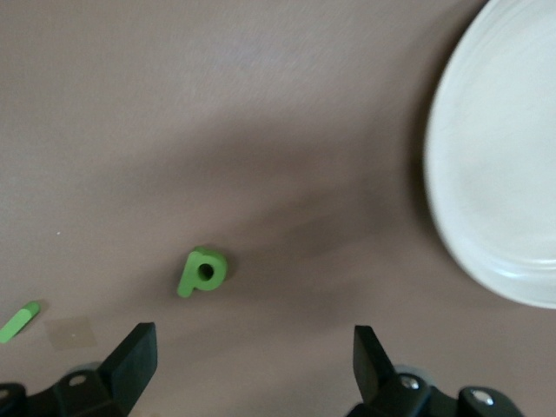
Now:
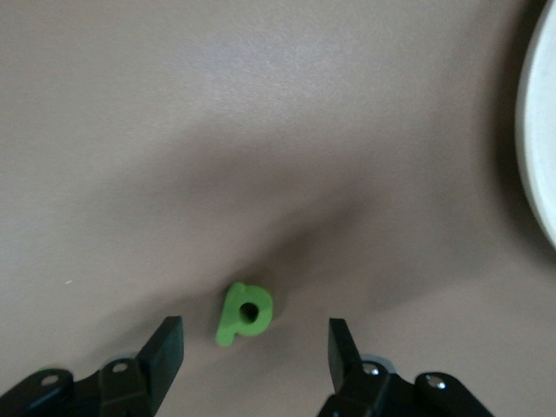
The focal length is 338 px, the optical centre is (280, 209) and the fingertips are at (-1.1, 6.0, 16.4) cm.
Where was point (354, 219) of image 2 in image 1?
[300, 206]
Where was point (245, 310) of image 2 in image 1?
[202, 269]
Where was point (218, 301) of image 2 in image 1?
[181, 259]
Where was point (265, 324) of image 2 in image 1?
[218, 282]
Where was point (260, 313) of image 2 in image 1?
[215, 273]
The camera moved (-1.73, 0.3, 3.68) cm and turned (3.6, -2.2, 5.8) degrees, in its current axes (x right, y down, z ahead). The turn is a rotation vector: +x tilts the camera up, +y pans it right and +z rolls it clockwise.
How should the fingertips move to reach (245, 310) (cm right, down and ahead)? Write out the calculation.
Match in image 1: (202, 269)
Lens distortion: small
Without the rotation = (202, 269) rotated by (-3.6, 2.2, -5.8) degrees = (222, 298)
Disparity in x = 222 - 245 = -23 px
Pixels from centre = 222 - 280 = -58 px
Depth = (focal length * move right - pixels from centre * move ahead) / disparity = (338 * (-1.73) - (-58) * 3.68) / (-23) = (-584.74 - (-213.44)) / (-23) = -371.3 / (-23) = 16.1 cm
Right of the camera = (x - centre x) * depth / focal length = (245 - 280) * 16.1 / 338 = -1.7 cm
Down from the camera = (y - centre y) * depth / focal length = (310 - 209) * 16.1 / 338 = 4.8 cm
Offset = (right, down, depth) - fingertips = (-1.7, 4.8, 16.1) - (-1.1, 6.0, 16.4) = (-0.6, -1.2, -0.3) cm
Between the fingers? maybe
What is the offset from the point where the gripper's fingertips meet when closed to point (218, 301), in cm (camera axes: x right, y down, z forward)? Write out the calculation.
Match in image 1: (181, 259)
Lens distortion: small
Without the rotation = (181, 259) rotated by (-3.6, 2.2, -5.8) degrees = (200, 289)
Disparity in x = 200 - 218 = -18 px
Pixels from centre = 200 - 280 = -80 px
Depth = (focal length * move right - pixels from centre * move ahead) / disparity = (338 * (-1.73) - (-80) * 3.68) / (-18) = (-584.74 - (-294.4)) / (-18) = -290.34 / (-18) = 16.1 cm
Right of the camera = (x - centre x) * depth / focal length = (218 - 280) * 16.1 / 338 = -3.0 cm
Down from the camera = (y - centre y) * depth / focal length = (301 - 209) * 16.1 / 338 = 4.4 cm
Offset = (right, down, depth) - fingertips = (-3.0, 4.4, 16.1) - (-1.1, 6.0, 16.4) = (-1.9, -1.6, -0.3) cm
Between the fingers? maybe
